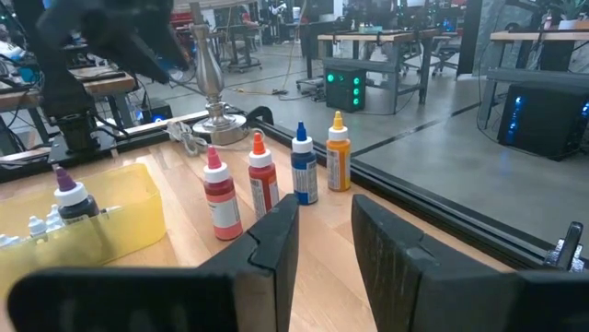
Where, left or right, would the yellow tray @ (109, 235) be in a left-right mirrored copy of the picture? right
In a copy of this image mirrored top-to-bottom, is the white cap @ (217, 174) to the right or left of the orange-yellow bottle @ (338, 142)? left
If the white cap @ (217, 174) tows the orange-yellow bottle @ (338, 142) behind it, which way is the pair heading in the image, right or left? left
